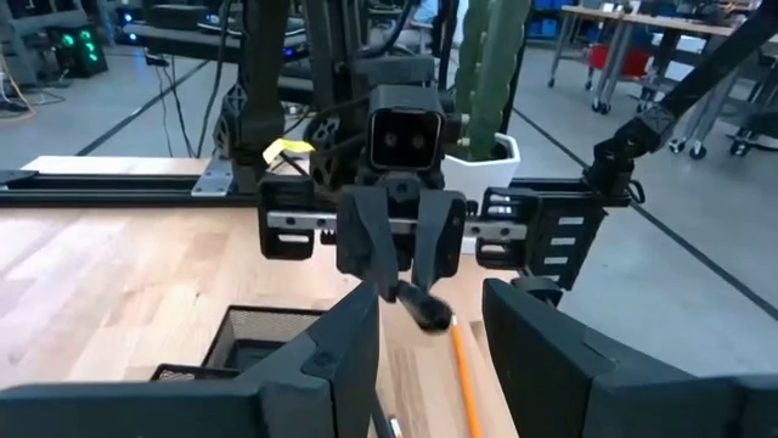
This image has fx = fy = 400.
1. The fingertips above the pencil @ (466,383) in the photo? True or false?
True.
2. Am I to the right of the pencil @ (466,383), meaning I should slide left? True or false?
false
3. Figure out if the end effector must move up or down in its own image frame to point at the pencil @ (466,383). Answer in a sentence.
Camera frame says down.
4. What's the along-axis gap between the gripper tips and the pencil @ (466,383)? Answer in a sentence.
I'd say 18.7 centimeters.
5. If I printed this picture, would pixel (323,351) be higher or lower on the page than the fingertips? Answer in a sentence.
In the picture, pixel (323,351) appears lower than the fingertips.
